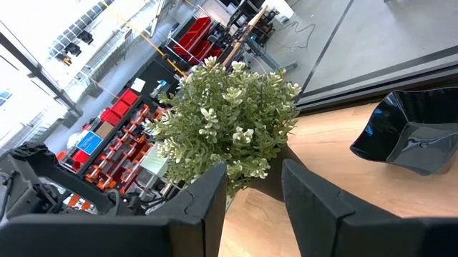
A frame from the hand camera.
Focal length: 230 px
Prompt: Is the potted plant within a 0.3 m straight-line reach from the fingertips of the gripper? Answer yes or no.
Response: Yes

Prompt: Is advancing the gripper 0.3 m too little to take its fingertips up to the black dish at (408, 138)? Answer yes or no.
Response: No

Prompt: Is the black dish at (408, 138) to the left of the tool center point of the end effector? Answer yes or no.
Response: No

